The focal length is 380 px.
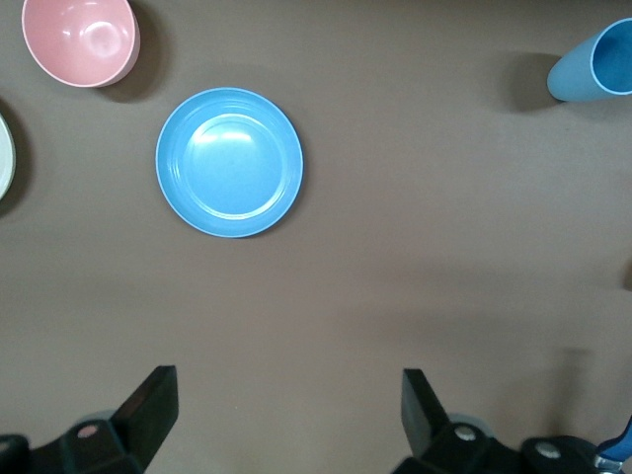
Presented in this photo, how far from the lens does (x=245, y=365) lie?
0.584 m

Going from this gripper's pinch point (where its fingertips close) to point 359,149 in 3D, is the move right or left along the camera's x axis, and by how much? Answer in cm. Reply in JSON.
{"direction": "right", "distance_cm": 6.8}

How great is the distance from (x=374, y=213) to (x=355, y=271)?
8.8 cm

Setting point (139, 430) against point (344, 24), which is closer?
point (139, 430)

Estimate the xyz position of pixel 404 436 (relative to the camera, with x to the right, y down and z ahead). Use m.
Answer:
(0.136, 0.314, 0.600)

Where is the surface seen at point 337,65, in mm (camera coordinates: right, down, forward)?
(25, -232, 512)

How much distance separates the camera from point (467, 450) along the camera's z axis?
0.098 m

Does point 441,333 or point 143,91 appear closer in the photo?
point 143,91

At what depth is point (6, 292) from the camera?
0.569 m

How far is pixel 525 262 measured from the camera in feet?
1.807

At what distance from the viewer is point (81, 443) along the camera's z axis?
10.0 cm

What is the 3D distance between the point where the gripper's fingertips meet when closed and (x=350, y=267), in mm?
396

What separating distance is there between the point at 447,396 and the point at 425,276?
197mm

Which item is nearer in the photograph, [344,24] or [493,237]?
[344,24]

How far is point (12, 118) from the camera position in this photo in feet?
1.733

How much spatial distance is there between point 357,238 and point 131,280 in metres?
0.340

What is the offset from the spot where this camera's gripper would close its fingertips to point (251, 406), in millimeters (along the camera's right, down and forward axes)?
(-94, 203, 431)

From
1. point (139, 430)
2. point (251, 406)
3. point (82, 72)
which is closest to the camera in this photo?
point (139, 430)

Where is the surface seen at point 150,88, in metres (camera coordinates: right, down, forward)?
(-0.230, -0.206, 0.520)

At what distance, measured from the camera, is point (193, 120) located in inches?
20.35

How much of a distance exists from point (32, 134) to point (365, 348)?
568 mm

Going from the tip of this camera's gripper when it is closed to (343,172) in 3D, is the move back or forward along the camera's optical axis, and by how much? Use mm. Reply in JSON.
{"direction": "forward", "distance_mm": 371}

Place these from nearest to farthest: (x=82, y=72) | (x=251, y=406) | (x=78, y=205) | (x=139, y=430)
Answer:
(x=139, y=430)
(x=82, y=72)
(x=78, y=205)
(x=251, y=406)

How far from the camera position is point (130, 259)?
0.559m

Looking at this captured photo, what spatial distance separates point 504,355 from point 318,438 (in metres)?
0.315

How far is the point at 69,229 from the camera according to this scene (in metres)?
0.553

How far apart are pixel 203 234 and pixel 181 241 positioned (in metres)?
0.035
